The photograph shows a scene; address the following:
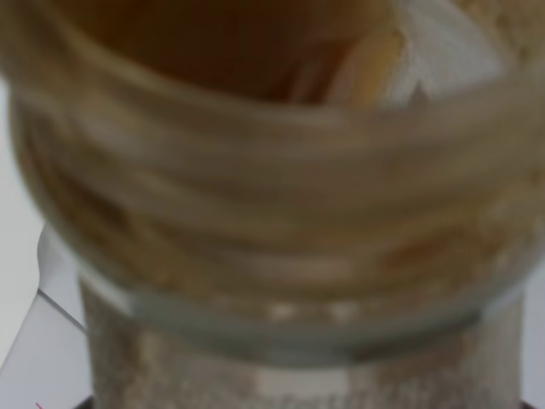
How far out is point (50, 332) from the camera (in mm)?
349

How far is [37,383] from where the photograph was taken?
36.5 centimetres

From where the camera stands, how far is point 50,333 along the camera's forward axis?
0.350 m

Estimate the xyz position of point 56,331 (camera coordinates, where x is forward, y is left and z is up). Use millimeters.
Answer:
(353, 146, -85)

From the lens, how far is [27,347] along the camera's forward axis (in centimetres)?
33.8

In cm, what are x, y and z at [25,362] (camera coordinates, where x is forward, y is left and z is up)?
(34.5, 16.3, -10.3)

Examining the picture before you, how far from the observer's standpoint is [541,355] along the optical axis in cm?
26.3

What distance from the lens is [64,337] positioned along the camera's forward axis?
0.361 meters

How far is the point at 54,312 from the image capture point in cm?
34.2

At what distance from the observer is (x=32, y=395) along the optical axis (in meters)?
0.367

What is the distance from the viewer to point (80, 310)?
1.182ft

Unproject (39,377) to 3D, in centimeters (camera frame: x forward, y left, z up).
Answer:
(36.4, 16.2, -11.9)
